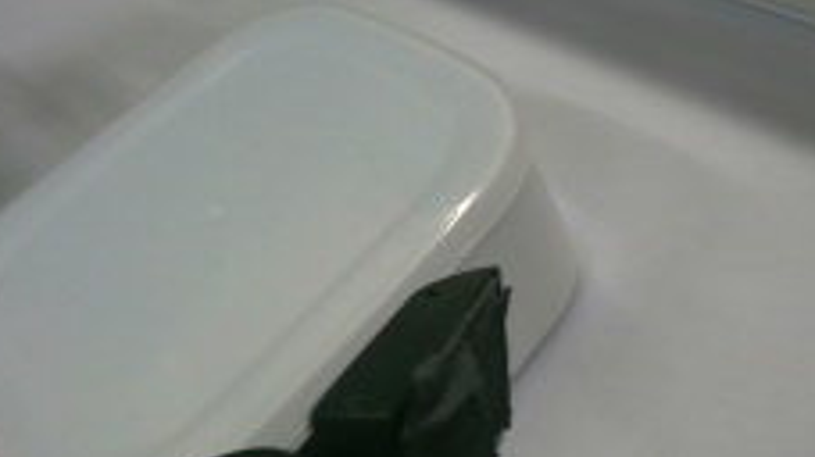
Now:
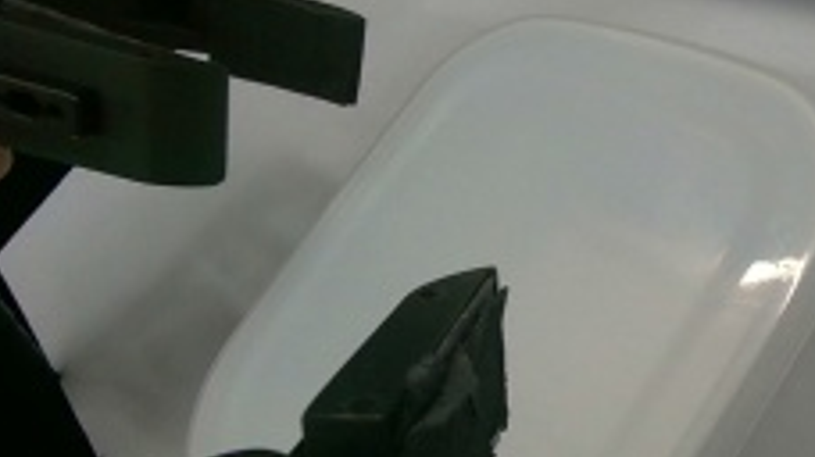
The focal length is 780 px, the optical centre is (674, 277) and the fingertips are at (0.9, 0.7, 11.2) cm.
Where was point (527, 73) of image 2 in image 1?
[303, 41]
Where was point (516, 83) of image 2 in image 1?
[292, 48]
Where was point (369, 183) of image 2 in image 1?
[148, 106]
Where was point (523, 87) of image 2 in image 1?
[298, 51]
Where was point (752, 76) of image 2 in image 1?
[470, 72]
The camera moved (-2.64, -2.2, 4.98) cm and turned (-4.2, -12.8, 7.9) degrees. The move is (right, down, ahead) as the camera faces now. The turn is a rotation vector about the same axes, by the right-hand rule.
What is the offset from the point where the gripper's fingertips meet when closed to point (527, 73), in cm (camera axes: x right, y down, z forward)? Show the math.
In image 1: (303, 41)
Lens distortion: small
With the camera's turn undone = (303, 41) rotated by (4.2, 12.8, -7.9) degrees = (463, 38)
Disparity in x = 463 - 527 = -64 px
Pixels from centre = 463 - 674 = -211 px
Depth = (focal length * move right - pixels from centre * move ahead) / disparity = (780 * (-2.64) - (-211) * 4.98) / (-64) = (-2059.2 - (-1050.78)) / (-64) = -1008.42 / (-64) = 15.8 cm
Right of the camera = (x - centre x) * depth / focal length = (527 - 674) * 15.8 / 780 = -3.0 cm
Down from the camera = (y - centre y) * depth / focal length = (73 - 277) * 15.8 / 780 = -4.1 cm
Offset = (right, down, depth) - fingertips = (-3.0, -4.1, 15.8) - (0.9, 0.7, 11.2) = (-3.9, -4.8, 4.6) cm
Between the fingers? no
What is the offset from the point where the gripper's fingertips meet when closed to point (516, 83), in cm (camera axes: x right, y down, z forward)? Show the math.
In image 1: (292, 48)
Lens distortion: small
With the camera's turn undone = (292, 48) rotated by (4.2, 12.8, -7.9) degrees = (455, 47)
Disparity in x = 455 - 516 = -61 px
Pixels from centre = 455 - 674 = -219 px
Depth = (focal length * move right - pixels from centre * move ahead) / disparity = (780 * (-2.64) - (-219) * 4.98) / (-61) = (-2059.2 - (-1090.62)) / (-61) = -968.58 / (-61) = 15.9 cm
Right of the camera = (x - centre x) * depth / focal length = (516 - 674) * 15.9 / 780 = -3.2 cm
Down from the camera = (y - centre y) * depth / focal length = (83 - 277) * 15.9 / 780 = -4.0 cm
Offset = (right, down, depth) - fingertips = (-3.2, -4.0, 15.9) - (0.9, 0.7, 11.2) = (-4.1, -4.7, 4.7) cm
Between the fingers? no
